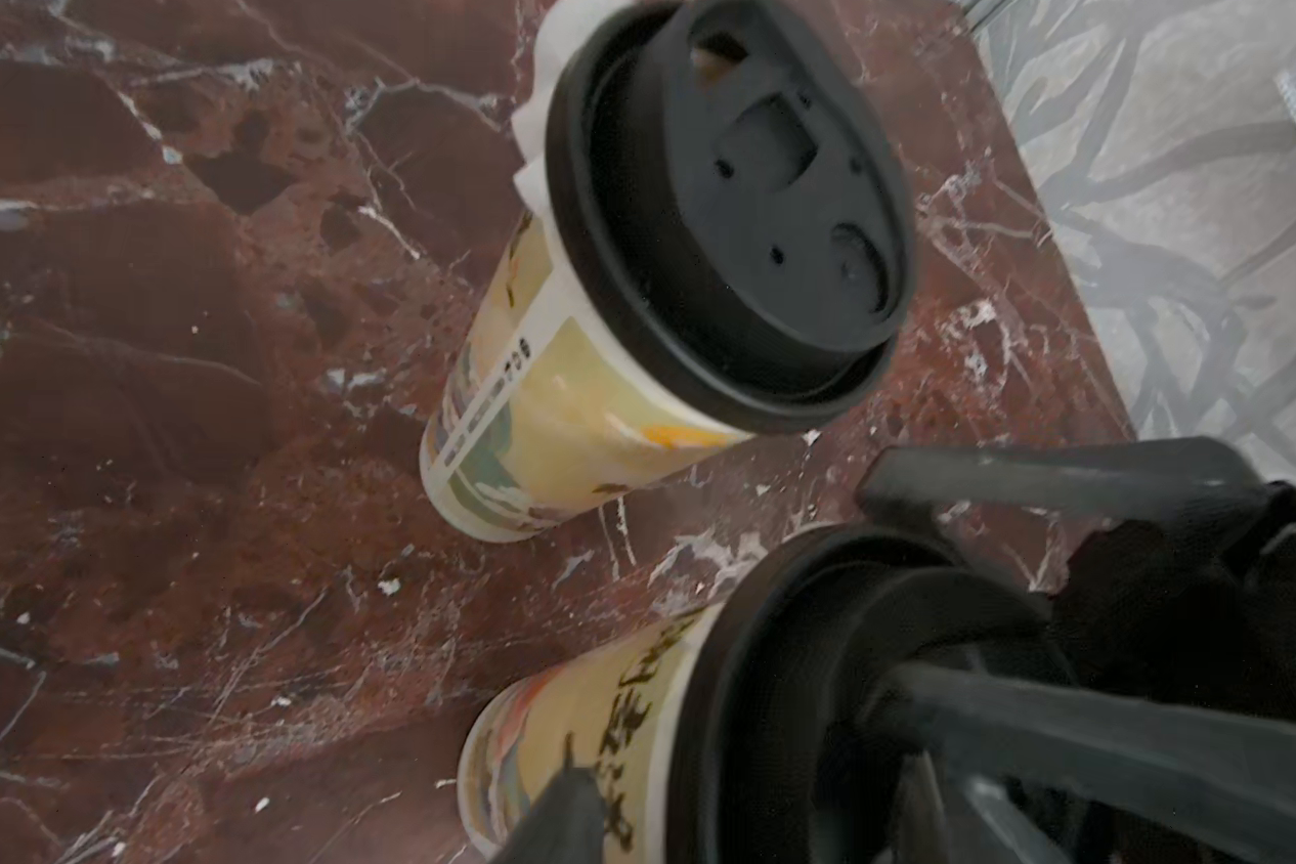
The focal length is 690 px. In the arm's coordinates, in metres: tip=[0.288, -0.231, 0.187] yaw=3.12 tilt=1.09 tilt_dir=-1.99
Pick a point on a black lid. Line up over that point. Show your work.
Black lid: at (727, 186)
Going straight down, the gripper lands at: (725, 802)
Error right in the image ~ -0.012 m
Error up in the image ~ 0.091 m
Image right, in the arm's axes = (cos(yaw), sin(yaw)) = (cos(3.12), sin(3.12)) = (-1.000, 0.022)
Image up, in the arm's axes = (-sin(yaw), cos(yaw)) = (-0.022, -1.000)
Move = error right * image right + error up * image up = -0.012 * (-1.000, 0.022) + 0.091 * (-0.022, -1.000) = (0.010, -0.091) m
Target = tip + move = (0.288, -0.231) + (0.010, -0.091) = (0.298, -0.322) m
Length of the move = sqrt(0.010**2 + (-0.091)**2) = 0.092 m
Lined up before the move (within 0.02 m)? 0.092 >= 0.02, so no
